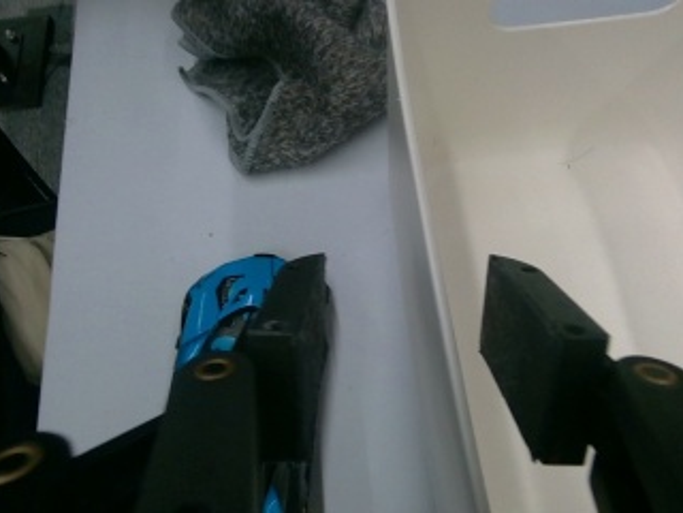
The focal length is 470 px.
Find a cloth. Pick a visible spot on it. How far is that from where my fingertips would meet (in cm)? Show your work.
Where the fingertips would meet: pixel (396, 283), depth ≈ 11.2 cm
Cloth: pixel (20, 253), depth ≈ 35.7 cm
Forward = object depth − fingertip depth = 35.7 − 11.2 = 24.5 cm
Right of the fingertips ≈ -27.3 cm
Down from the fingertips ≈ -0.9 cm
Distance = √(forward² + right² + down²) = √(24.5² + (-27.3)² + (-0.9)²) = 36.7 cm
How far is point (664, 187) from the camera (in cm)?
25.8
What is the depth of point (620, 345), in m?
0.227
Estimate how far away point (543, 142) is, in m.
0.265
